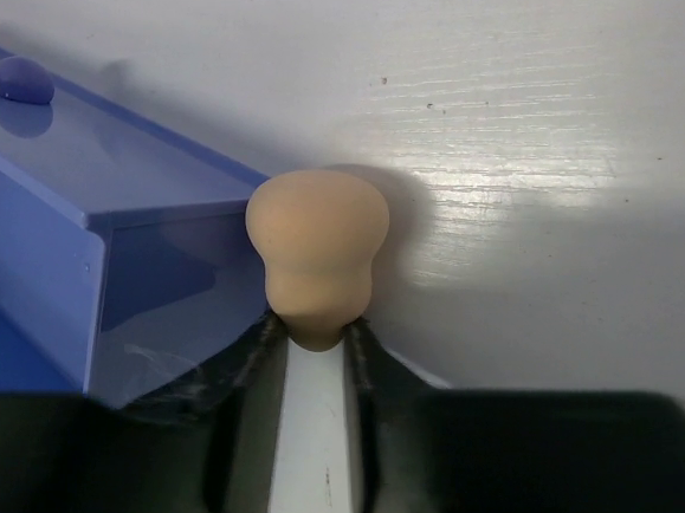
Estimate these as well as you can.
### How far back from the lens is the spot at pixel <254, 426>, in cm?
9.2 centimetres

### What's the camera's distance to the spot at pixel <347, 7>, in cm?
13.8 centimetres

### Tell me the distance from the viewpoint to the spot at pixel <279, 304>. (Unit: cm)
13.3 centimetres

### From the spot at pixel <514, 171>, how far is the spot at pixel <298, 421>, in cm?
12.0 centimetres

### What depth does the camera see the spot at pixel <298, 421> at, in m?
0.178 metres

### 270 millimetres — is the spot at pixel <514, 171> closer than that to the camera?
yes

